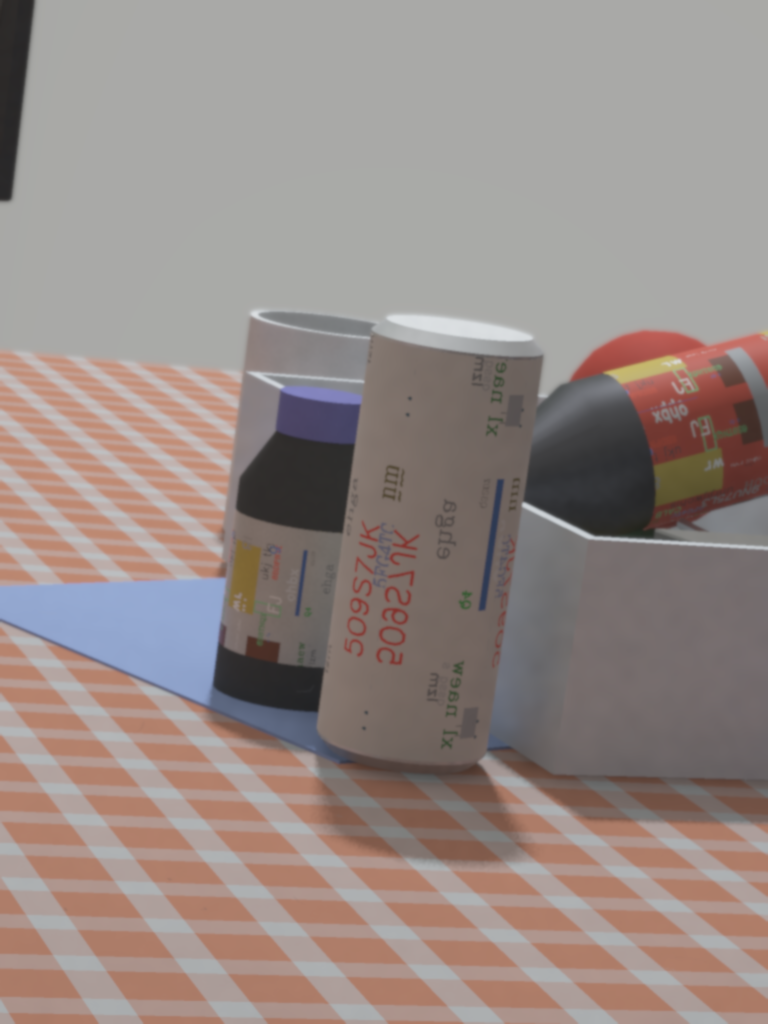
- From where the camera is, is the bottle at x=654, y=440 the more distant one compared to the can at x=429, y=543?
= yes
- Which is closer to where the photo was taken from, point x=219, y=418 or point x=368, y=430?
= point x=368, y=430
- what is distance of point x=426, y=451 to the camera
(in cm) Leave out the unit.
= 96.0
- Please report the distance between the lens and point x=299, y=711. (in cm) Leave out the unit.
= 103.9
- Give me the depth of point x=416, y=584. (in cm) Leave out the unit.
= 96.6
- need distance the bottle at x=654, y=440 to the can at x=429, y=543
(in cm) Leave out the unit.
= 17.3
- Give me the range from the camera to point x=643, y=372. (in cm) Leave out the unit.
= 112.9
